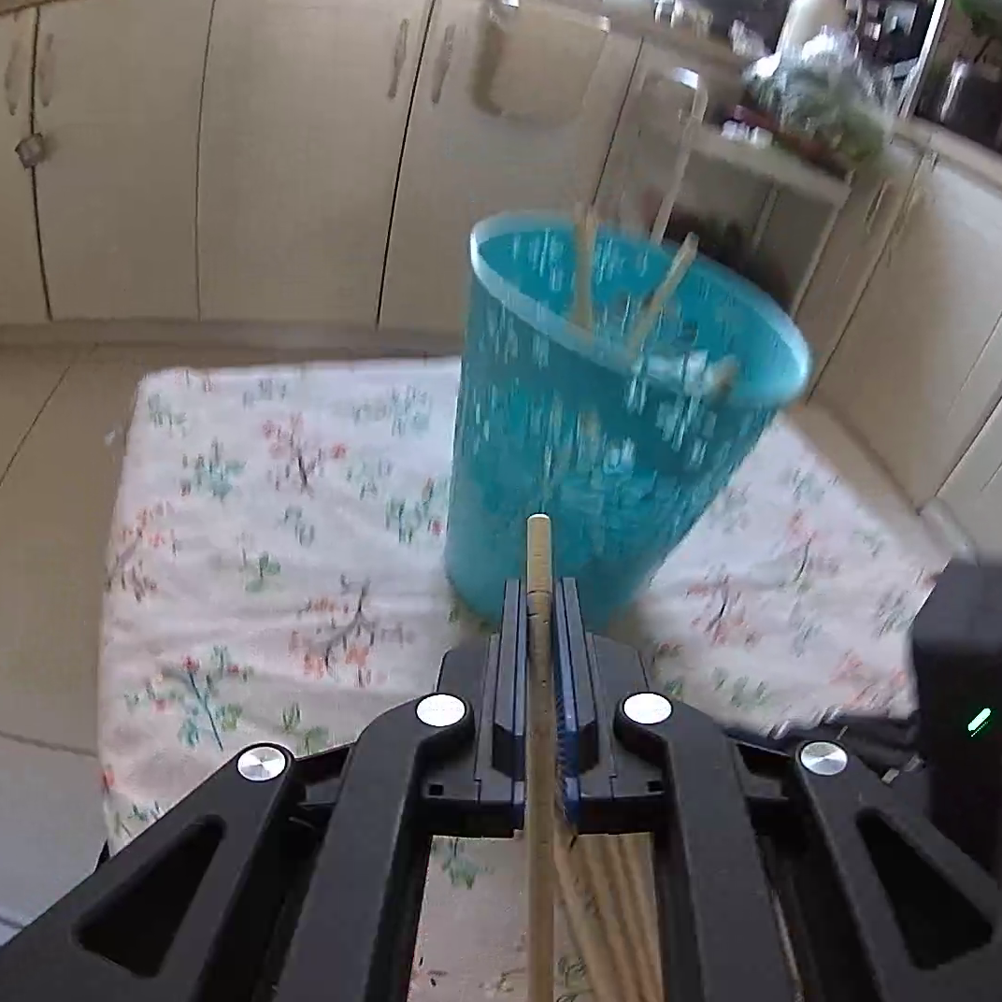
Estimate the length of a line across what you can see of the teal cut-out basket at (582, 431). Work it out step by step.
Actual span ≈ 11.0 cm
Edge pixels: (457, 413), (758, 437)
Apparent span = sqrt((758 - 457)^2 + (437 - 413)^2) = 302 px
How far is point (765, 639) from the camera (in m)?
0.293
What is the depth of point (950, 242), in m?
0.660
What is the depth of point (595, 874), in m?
0.178
